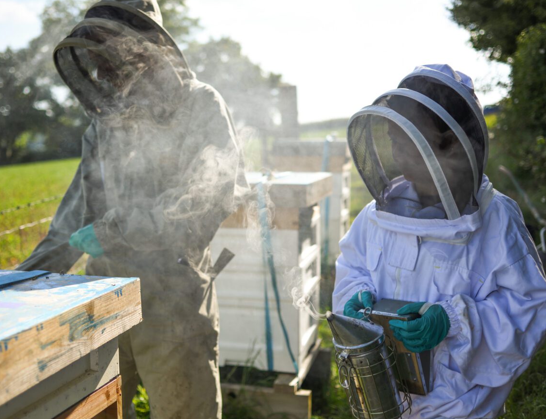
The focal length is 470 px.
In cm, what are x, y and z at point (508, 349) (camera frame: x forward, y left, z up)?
(144, -71, -43)

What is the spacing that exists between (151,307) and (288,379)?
44.1 inches

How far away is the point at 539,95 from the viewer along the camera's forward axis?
410cm

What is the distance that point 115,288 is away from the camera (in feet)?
4.00

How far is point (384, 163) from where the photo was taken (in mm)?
1754

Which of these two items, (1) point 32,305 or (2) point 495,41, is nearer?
(1) point 32,305

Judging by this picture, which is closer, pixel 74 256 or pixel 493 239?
pixel 493 239

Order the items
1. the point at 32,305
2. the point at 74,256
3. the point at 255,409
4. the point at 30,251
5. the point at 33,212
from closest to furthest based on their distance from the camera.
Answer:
1. the point at 32,305
2. the point at 74,256
3. the point at 255,409
4. the point at 30,251
5. the point at 33,212

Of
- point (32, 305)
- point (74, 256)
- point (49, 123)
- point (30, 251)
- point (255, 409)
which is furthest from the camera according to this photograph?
point (49, 123)

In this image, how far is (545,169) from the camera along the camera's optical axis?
409 centimetres

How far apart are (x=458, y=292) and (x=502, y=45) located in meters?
4.60

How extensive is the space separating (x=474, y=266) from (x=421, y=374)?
1.27 feet

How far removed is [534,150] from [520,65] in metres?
0.76

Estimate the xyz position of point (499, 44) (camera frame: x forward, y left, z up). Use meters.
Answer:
(5.16, -2.46, 1.79)

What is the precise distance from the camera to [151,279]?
203 centimetres

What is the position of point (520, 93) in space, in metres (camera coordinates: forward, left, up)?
(4.41, -2.30, 1.08)

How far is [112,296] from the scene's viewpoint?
1.21 m

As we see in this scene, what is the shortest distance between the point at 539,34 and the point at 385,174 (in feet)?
8.91

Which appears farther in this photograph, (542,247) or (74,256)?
(542,247)

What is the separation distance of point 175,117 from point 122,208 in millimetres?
449

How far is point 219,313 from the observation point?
2.92m

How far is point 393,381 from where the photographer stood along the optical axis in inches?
58.2

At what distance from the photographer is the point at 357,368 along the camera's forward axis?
1.43 m
